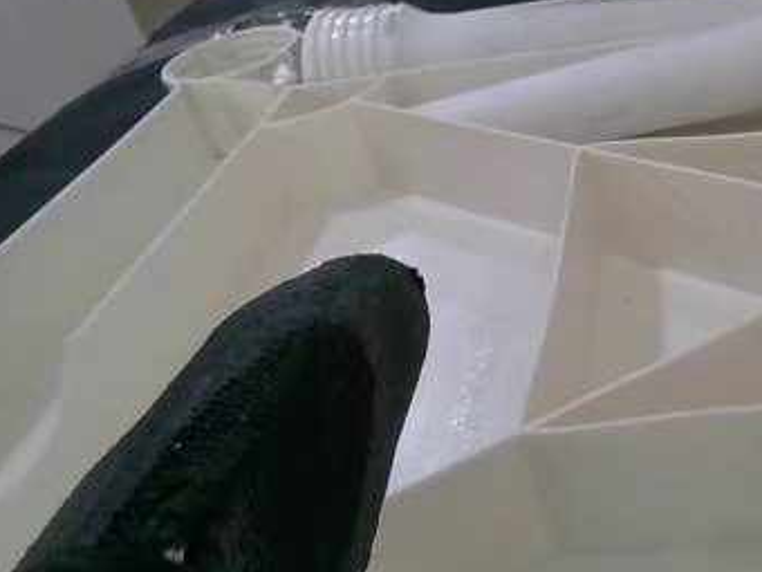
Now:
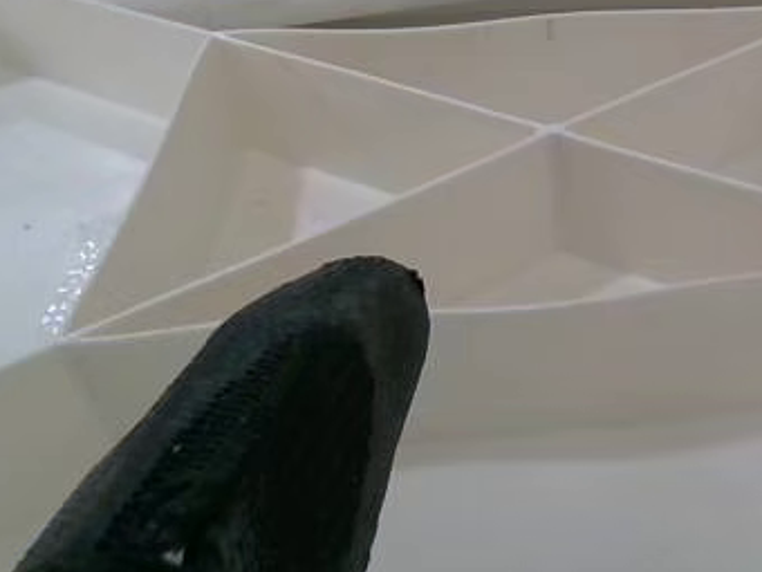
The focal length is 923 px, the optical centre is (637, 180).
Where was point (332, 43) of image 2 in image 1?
[688, 150]
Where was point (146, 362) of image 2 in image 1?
[596, 453]
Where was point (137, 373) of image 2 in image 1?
[588, 464]
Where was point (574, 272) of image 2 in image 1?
out of view
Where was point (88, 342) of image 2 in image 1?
[547, 433]
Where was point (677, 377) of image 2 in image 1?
out of view
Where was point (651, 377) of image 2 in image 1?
out of view
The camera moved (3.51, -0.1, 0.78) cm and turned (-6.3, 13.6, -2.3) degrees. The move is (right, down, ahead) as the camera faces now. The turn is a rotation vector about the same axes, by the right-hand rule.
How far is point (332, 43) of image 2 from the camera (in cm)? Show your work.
Match in image 1: (688, 150)
Lens distortion: small
Without the rotation = (688, 150) rotated by (6.3, -13.6, 2.3) degrees = (470, 44)
Shift in x = 470 − 332 = 138 px
Pixels from centre = 470 − 637 = -167 px
Depth = (focal length × move right − pixels from centre × move ahead) ÷ shift = (923 × 3.51 − (-167) × 0.78) ÷ 138 = (3239.73 − (-130.26)) ÷ 138 = 3369.99 ÷ 138 = 24.4 cm
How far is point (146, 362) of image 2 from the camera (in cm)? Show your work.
Match in image 1: (596, 453)
Lens distortion: small
Without the rotation = (596, 453) rotated by (6.3, -13.6, 2.3) degrees = (365, 348)
Shift in x = 365 − 146 = 219 px
Pixels from centre = 365 − 637 = -272 px
Depth = (focal length × move right − pixels from centre × move ahead) ÷ shift = (923 × 3.51 − (-272) × 0.78) ÷ 219 = (3239.73 − (-212.16)) ÷ 219 = 3451.89 ÷ 219 = 15.8 cm
